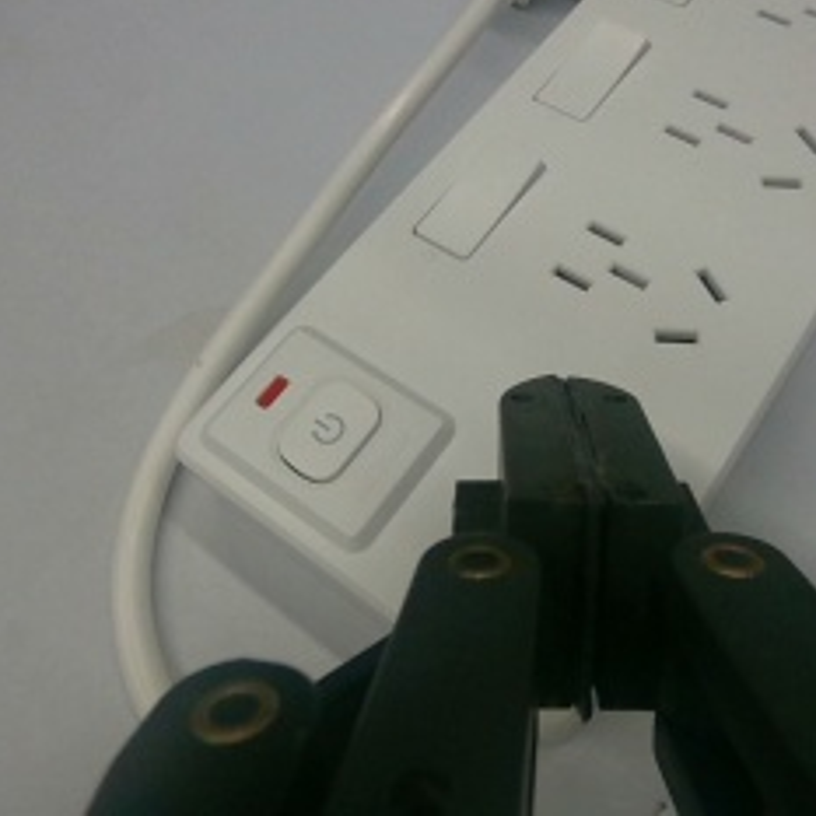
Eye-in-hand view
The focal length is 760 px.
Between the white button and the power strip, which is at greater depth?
the power strip
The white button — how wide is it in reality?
about 17 mm
